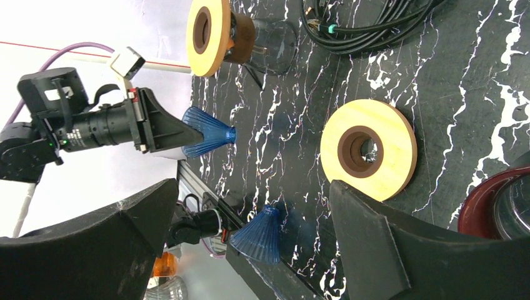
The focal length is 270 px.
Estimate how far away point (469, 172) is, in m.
0.249
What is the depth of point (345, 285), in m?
0.371
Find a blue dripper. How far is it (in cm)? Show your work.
Position in the image: (254, 240)
Opposite edges: (233, 235), (278, 234)
Size in the image = √((278 - 233)² + (235 - 234)²) = 45 px
Physical size ≈ 7.7 cm
Distance = focal length · physical size / size in the image = 270 · 7.7 / 45 = 46.2 cm
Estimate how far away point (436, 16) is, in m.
0.265
